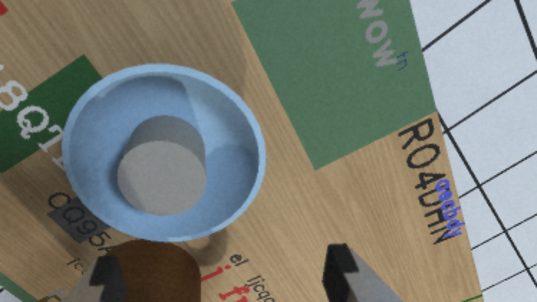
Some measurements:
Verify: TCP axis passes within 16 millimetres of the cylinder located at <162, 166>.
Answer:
no
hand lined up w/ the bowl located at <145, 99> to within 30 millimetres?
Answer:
no
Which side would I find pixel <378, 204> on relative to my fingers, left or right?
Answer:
right
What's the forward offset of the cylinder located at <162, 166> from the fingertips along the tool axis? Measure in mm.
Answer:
47
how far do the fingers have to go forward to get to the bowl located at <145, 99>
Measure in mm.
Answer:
74
